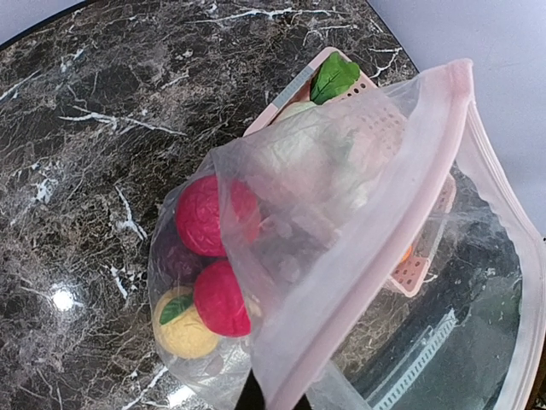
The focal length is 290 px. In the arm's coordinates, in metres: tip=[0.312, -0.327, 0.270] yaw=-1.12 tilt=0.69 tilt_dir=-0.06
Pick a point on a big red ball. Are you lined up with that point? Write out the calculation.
Big red ball: pixel (230, 319)
Spot straight below the gripper: (190, 288)
Gap right in the picture ≈ 0.023 m
Gap up in the picture ≈ -0.018 m
Picture right, in the arm's axes = (cos(yaw), sin(yaw)) = (cos(-1.12), sin(-1.12)) = (0.436, -0.900)
Picture up, in the arm's axes = (-sin(yaw), cos(yaw)) = (0.900, 0.436)
Move = gap right × picture right + gap up × picture up = 0.023 × (0.436, -0.900) + (-0.018) × (0.900, 0.436) = (-0.006, -0.029) m
New position = tip + move = (0.312, -0.327) + (-0.006, -0.029) = (0.306, -0.356) m
Distance to move = √((-0.006)² + (-0.029)²) = 0.030 m
Lined up (within 0.02 m)? 0.030 ≥ 0.02, so no
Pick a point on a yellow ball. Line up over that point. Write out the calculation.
Yellow ball: pixel (184, 336)
Spot straight below the gripper: (190, 288)
Gap right in the picture ≈ -0.014 m
Gap up in the picture ≈ -0.043 m
Picture right, in the arm's axes = (cos(yaw), sin(yaw)) = (cos(-1.12), sin(-1.12)) = (0.436, -0.900)
Picture up, in the arm's axes = (-sin(yaw), cos(yaw)) = (0.900, 0.436)
Move = gap right × picture right + gap up × picture up = -0.014 × (0.436, -0.900) + (-0.043) × (0.900, 0.436) = (-0.045, -0.006) m
New position = tip + move = (0.312, -0.327) + (-0.045, -0.006) = (0.267, -0.333) m
Distance to move = √((-0.045)² + (-0.006)²) = 0.045 m
Already lined up (within 0.02 m)? 0.045 ≥ 0.02, so no
